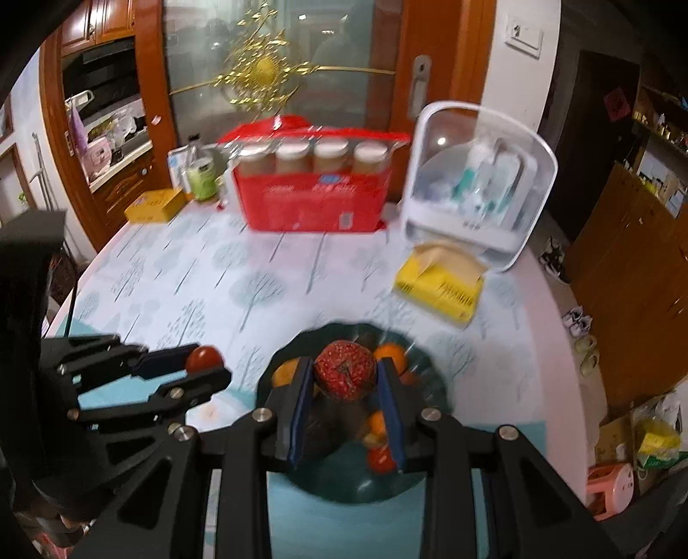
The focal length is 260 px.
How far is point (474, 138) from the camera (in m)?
0.39
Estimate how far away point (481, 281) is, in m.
0.39
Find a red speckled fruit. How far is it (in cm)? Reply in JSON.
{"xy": [344, 370], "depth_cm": 11.2}
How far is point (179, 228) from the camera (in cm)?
53.2
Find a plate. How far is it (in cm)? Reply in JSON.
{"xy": [431, 383], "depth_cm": 31.2}
